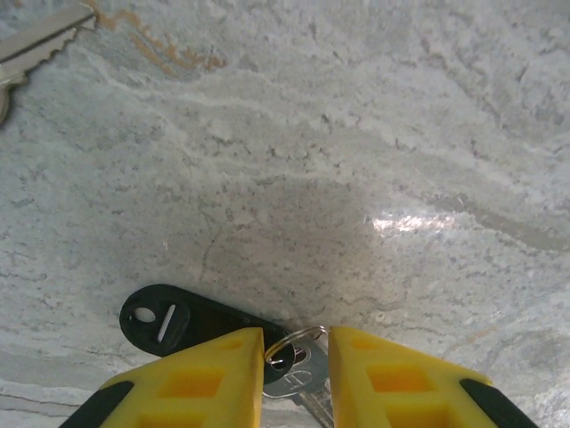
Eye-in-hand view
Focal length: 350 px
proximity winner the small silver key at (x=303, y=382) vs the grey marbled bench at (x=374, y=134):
the grey marbled bench
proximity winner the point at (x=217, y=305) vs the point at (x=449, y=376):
the point at (x=449, y=376)
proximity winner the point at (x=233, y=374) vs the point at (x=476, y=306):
the point at (x=233, y=374)
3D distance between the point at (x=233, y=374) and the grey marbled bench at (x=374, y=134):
2.3 in
